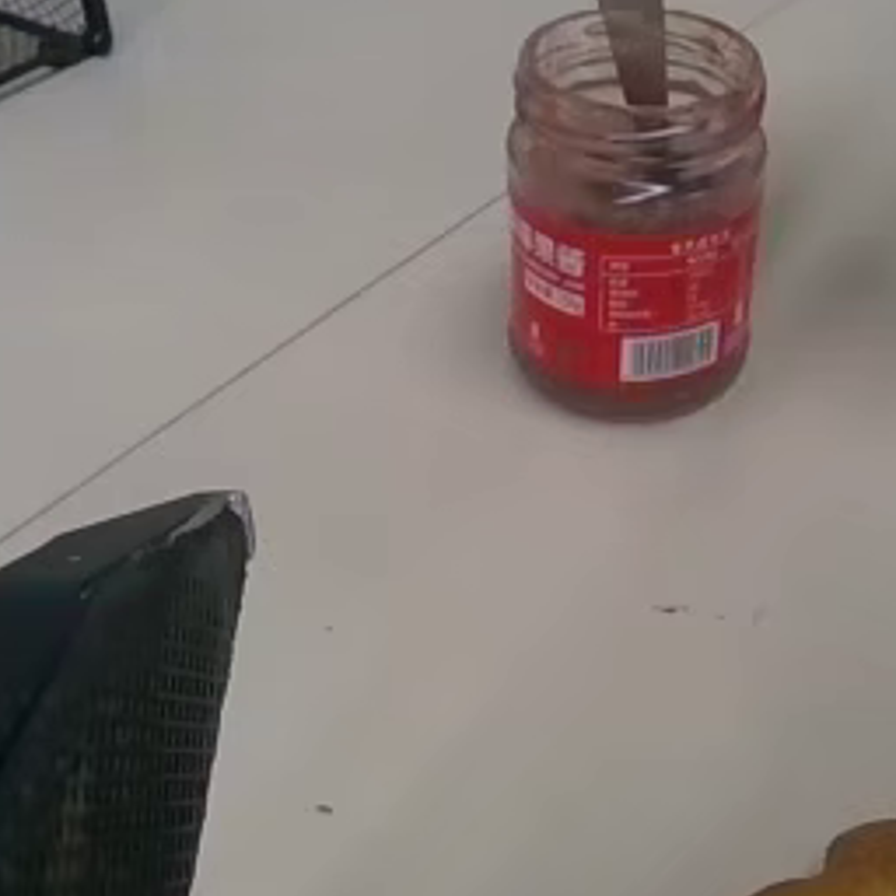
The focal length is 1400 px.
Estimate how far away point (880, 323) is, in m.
0.349
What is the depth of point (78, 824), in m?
0.069
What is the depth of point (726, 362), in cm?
31.7
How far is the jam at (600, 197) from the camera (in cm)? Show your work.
Physical size ≈ 5.3 cm
Endpoints: (509, 197), (761, 197)
Size in pixels = 761 − 509 = 252 px
Distance = focal length × physical size ÷ size in pixels = 1400 × 5.3 ÷ 252 = 29.4 cm
